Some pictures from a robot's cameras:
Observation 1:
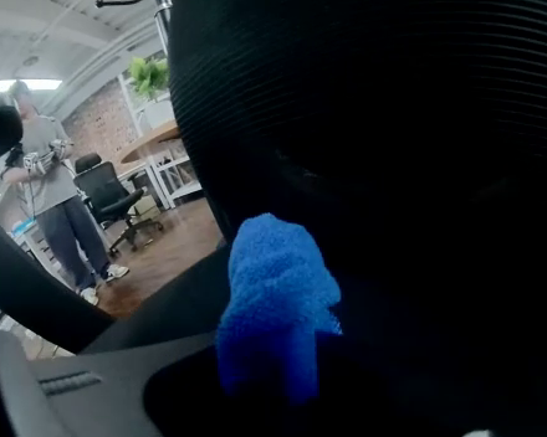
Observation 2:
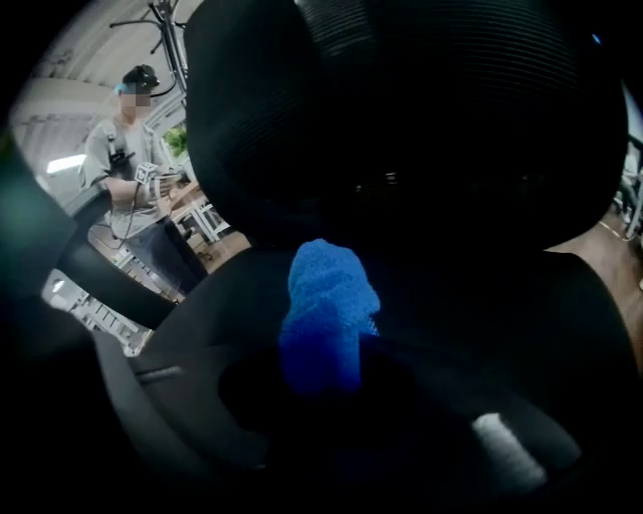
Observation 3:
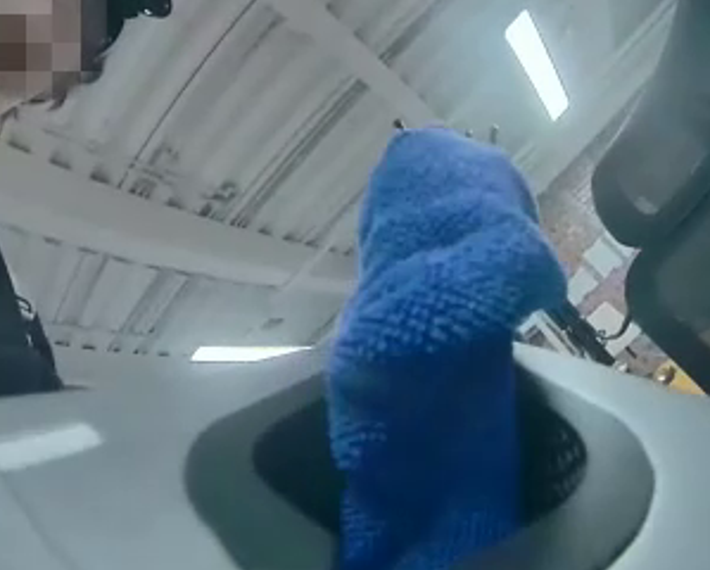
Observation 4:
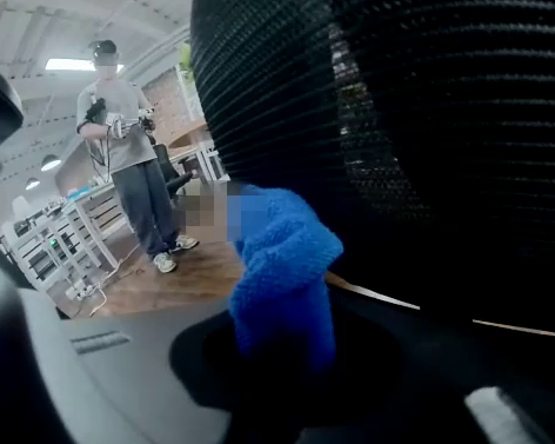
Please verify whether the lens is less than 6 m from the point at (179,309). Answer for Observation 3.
Yes
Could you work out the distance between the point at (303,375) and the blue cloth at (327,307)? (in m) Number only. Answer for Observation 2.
0.04
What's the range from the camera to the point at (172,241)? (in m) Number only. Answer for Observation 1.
1.56
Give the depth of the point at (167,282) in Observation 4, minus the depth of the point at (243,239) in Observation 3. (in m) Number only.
-1.45
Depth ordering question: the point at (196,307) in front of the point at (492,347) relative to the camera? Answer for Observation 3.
No
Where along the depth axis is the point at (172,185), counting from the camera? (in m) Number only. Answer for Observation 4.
1.78
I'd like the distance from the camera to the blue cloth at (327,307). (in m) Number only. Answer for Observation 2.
0.07
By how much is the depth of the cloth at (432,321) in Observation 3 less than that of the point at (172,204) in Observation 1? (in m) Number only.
2.40
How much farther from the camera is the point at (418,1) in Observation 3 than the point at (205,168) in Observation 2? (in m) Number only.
1.41
